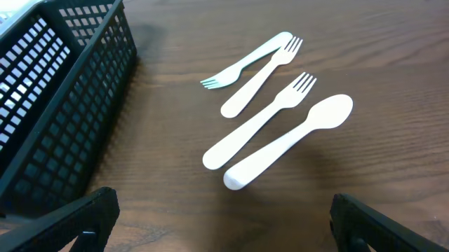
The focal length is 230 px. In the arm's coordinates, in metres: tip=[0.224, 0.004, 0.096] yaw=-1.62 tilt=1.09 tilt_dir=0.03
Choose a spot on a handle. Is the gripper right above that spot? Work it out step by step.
Handle: pixel (217, 156)
Where the gripper would land: (243, 250)
Offset right in the image ≈ -0.021 m
Offset up in the image ≈ 0.085 m
Image right, in the arm's axes = (cos(yaw), sin(yaw)) = (cos(-1.62), sin(-1.62)) = (-0.049, -0.999)
Image up, in the arm's axes = (-sin(yaw), cos(yaw)) = (0.999, -0.049)
Move = offset right × image right + offset up × image up = -0.021 × (-0.049, -0.999) + 0.085 × (0.999, -0.049) = (0.086, 0.017) m
Goal = tip + move = (0.224, 0.004) + (0.086, 0.017) = (0.310, 0.021) m
Distance to move = √(0.086² + 0.017²) = 0.088 m
Lined up (within 0.02 m)? 0.088 ≥ 0.02, so no
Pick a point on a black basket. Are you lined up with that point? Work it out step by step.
Black basket: pixel (67, 46)
Where the gripper would land: (243, 250)
Offset right in the image ≈ -0.249 m
Offset up in the image ≈ 0.272 m
Image right, in the arm's axes = (cos(yaw), sin(yaw)) = (cos(-1.62), sin(-1.62)) = (-0.049, -0.999)
Image up, in the arm's axes = (-sin(yaw), cos(yaw)) = (0.999, -0.049)
Move = offset right × image right + offset up × image up = -0.249 × (-0.049, -0.999) + 0.272 × (0.999, -0.049) = (0.284, 0.235) m
Goal = tip + move = (0.224, 0.004) + (0.284, 0.235) = (0.508, 0.239) m
Distance to move = √(0.284² + 0.235²) = 0.369 m
Lined up (within 0.02 m)? 0.369 ≥ 0.02, so no
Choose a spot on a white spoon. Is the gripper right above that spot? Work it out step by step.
White spoon: pixel (330, 112)
Where the gripper would land: (243, 250)
Offset right in the image ≈ 0.101 m
Offset up in the image ≈ 0.132 m
Image right, in the arm's axes = (cos(yaw), sin(yaw)) = (cos(-1.62), sin(-1.62)) = (-0.049, -0.999)
Image up, in the arm's axes = (-sin(yaw), cos(yaw)) = (0.999, -0.049)
Move = offset right × image right + offset up × image up = 0.101 × (-0.049, -0.999) + 0.132 × (0.999, -0.049) = (0.127, -0.107) m
Goal = tip + move = (0.224, 0.004) + (0.127, -0.107) = (0.351, -0.103) m
Distance to move = √(0.127² + (-0.107)²) = 0.166 m
Lined up (within 0.02 m)? 0.166 ≥ 0.02, so no
